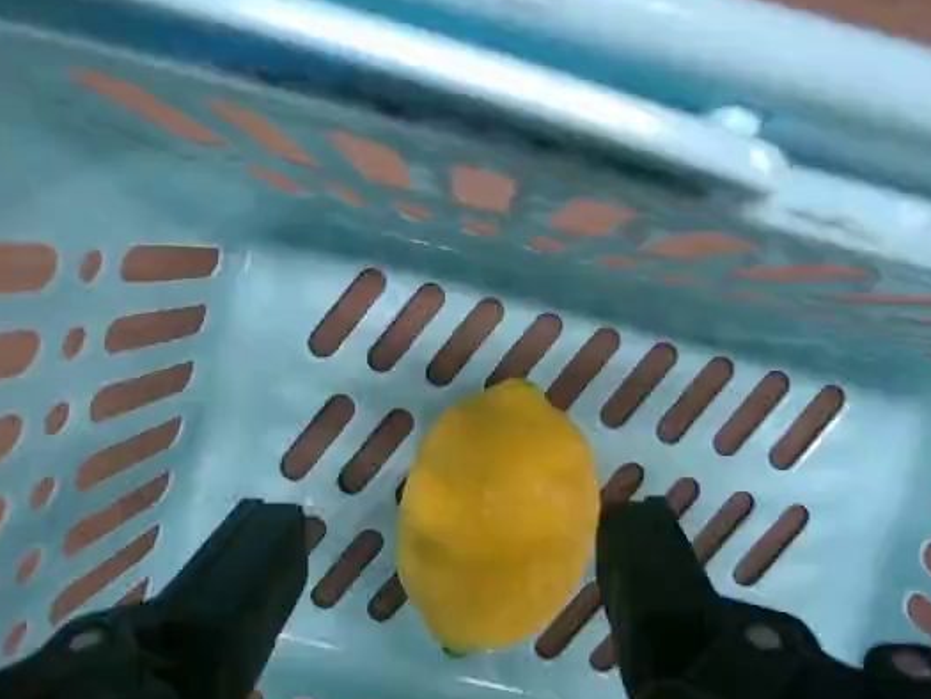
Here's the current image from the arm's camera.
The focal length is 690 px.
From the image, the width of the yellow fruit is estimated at 6.3 cm.
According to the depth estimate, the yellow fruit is 19.5 cm from the camera.
